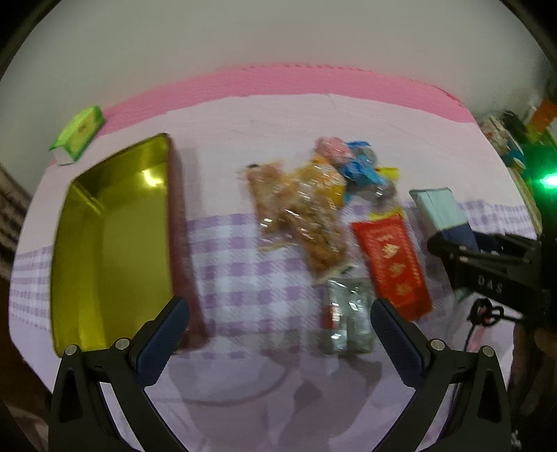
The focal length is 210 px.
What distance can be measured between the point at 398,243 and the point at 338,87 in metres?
0.363

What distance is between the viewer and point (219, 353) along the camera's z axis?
0.500 feet

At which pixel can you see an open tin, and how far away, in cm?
(104, 236), 19.6 cm

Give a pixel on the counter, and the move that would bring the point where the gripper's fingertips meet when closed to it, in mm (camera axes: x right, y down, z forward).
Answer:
(243, 278), offset (-30, 2, 49)

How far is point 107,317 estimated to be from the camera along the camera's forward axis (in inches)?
6.23

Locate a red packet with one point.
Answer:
(393, 264)

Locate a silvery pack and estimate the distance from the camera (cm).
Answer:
[348,313], 16.6 cm

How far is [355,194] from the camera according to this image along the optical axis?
0.738 ft

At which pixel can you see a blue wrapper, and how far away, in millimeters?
(362, 170), 210 millimeters

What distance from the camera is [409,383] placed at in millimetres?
56

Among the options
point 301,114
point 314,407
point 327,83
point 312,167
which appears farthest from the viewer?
point 327,83

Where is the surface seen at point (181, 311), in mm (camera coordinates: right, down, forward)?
(-47, 36, 91)

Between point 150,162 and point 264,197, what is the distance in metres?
0.172

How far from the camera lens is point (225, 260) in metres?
0.186

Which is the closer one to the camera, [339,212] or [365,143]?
[339,212]

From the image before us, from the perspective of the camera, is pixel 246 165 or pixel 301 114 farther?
pixel 301 114

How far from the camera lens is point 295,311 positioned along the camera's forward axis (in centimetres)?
16.8

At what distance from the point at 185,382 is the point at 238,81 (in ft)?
1.652

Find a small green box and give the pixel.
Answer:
(78, 134)

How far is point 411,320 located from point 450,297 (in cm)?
6.2

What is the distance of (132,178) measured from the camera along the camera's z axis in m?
0.235

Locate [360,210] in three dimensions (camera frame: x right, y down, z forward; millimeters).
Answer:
(86, -27, 215)

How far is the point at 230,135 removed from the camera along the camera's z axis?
27.1 centimetres
